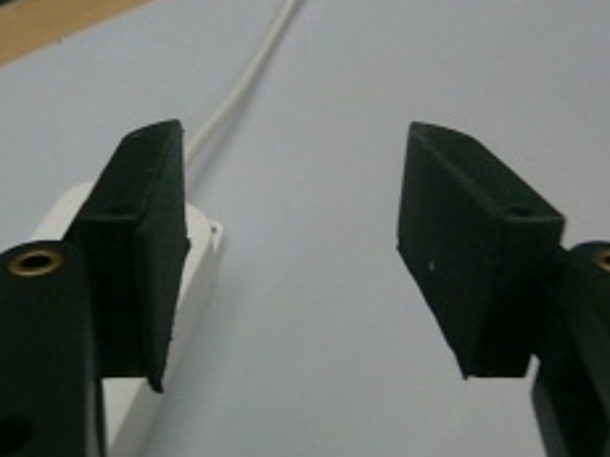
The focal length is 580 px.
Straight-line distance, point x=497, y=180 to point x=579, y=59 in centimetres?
35.1 centimetres
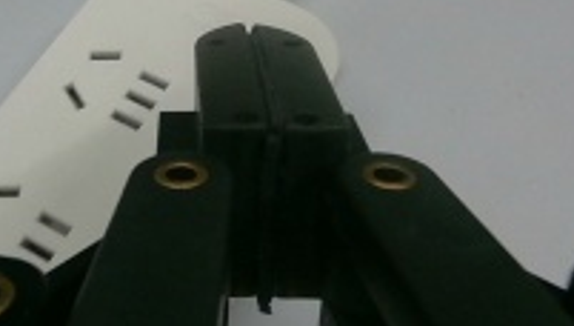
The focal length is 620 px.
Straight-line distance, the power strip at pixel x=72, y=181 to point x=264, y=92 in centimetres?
7.2 centimetres
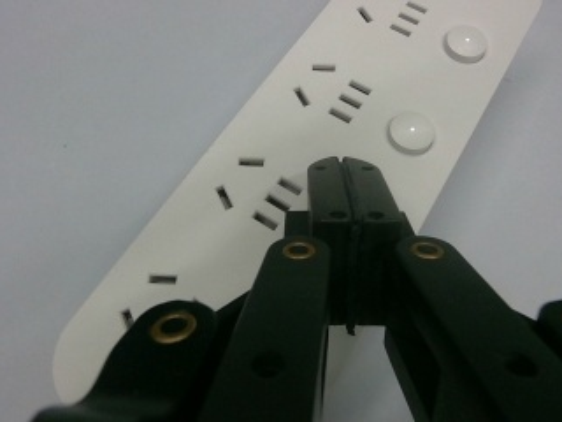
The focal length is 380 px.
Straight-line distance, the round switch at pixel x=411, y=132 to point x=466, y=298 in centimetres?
7.3 centimetres
